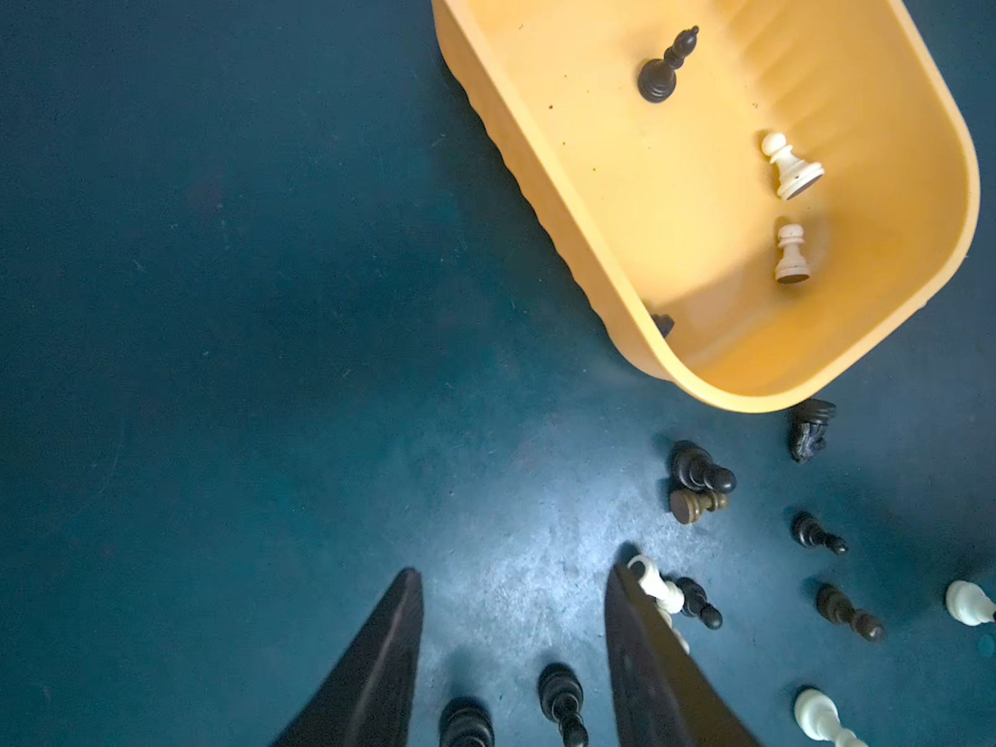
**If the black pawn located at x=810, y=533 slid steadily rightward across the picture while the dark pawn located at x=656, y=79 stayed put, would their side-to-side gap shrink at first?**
No.

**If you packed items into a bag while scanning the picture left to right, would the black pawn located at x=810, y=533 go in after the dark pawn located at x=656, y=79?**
Yes.

